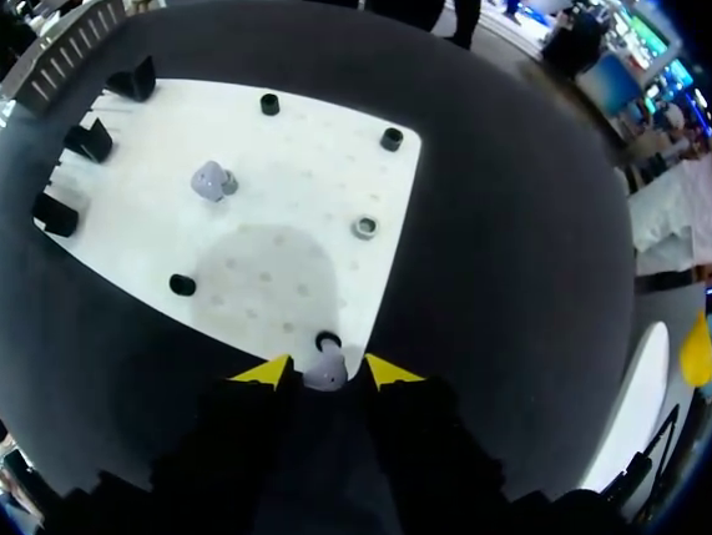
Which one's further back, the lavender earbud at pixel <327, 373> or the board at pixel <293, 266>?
the board
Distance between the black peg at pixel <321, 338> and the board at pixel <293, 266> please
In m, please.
about 0.038 m
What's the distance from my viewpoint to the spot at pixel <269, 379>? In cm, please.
about 8.8 cm
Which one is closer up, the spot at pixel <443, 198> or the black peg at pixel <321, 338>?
the black peg at pixel <321, 338>
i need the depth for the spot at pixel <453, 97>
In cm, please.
about 17.3 cm
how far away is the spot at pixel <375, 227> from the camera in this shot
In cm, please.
about 13.0 cm
